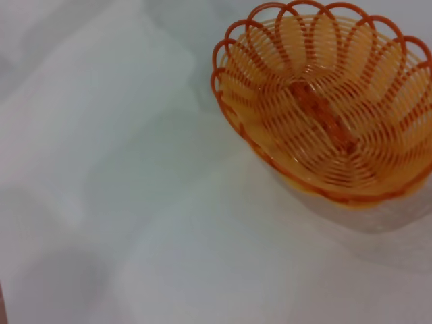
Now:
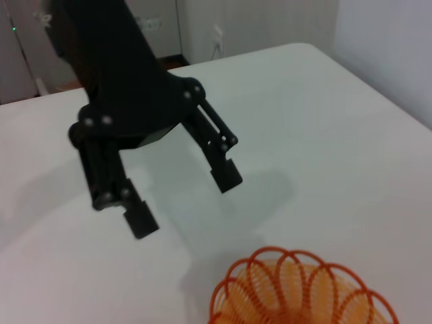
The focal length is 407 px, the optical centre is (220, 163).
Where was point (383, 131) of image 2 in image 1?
out of view
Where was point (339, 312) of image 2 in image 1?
[343, 51]
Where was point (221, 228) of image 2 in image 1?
[219, 26]
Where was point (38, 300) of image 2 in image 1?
[58, 115]
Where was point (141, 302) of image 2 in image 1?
[153, 99]
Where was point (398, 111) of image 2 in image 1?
out of view
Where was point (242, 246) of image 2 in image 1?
hidden
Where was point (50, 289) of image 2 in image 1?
[67, 105]
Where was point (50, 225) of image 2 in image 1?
[53, 58]
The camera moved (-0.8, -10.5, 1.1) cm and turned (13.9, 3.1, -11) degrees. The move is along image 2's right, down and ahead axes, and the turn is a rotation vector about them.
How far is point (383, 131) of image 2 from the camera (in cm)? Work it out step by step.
In image 1: out of view, so can't triangulate
Estimated depth ≈ 56.0 cm
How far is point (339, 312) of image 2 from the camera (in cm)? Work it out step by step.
In image 1: (343, 51)
Lens distortion: small
With the camera's turn undone = (343, 51) rotated by (-13.9, -3.1, 11) degrees = (325, 175)
Shift in y = 175 - 312 = -137 px
Pixels from centre = 175 - 163 = 12 px
Depth = (focal length · move down - pixels from centre · move ahead) / shift = (407 · (-10.5) - 12 · 1.1) / (-137) = (-4273.5 - 13.2) / (-137) = -4286.7 / (-137) = 31.3 cm
